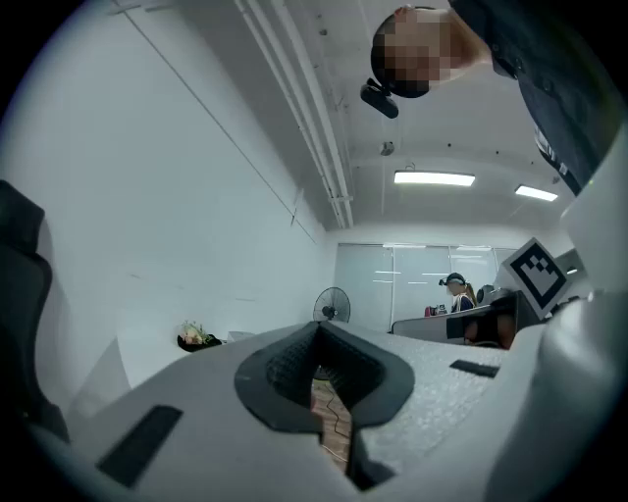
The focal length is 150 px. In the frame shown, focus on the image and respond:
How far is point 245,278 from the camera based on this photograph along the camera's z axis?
1172 mm

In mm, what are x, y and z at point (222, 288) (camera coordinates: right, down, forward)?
(-666, 276, 953)

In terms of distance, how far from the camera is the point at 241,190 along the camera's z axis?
108.1 centimetres

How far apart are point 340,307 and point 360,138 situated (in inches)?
112.15

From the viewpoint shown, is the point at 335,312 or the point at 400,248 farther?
the point at 400,248

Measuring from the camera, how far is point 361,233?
9.657 ft

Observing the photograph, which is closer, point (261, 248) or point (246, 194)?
point (246, 194)

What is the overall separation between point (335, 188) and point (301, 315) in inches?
78.39

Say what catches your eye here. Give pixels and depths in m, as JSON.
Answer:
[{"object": "flowers", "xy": [197, 335], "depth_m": 0.652}]

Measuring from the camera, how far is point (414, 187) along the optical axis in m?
2.851

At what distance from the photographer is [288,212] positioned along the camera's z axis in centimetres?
178.7

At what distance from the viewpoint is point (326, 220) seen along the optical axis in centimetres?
323.2

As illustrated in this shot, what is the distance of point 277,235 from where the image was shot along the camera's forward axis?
158.1 cm

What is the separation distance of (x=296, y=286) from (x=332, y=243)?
1363 mm

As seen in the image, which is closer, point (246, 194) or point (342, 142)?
point (246, 194)

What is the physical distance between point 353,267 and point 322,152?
6.671 feet

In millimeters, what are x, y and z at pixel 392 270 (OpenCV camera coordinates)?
(1435, 359, 2527)

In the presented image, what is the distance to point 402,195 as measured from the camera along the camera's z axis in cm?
280.4
